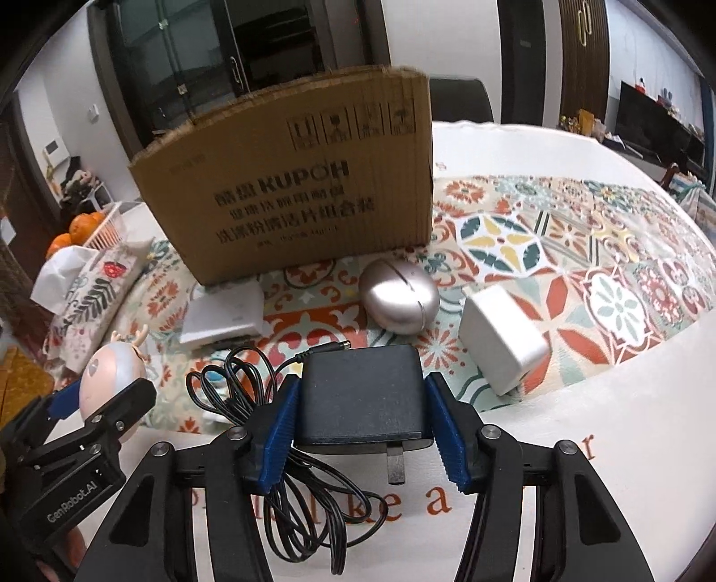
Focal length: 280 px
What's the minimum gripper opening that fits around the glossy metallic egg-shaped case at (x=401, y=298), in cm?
5.9 centimeters.

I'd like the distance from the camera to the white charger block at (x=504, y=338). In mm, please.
125 millimeters.

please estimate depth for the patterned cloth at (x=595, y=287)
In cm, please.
18.3 centimeters.

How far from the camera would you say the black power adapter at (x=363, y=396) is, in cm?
9.9 centimeters.

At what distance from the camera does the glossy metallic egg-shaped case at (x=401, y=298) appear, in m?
0.172 meters.

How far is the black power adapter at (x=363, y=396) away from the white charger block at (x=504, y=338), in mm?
78 millimeters.

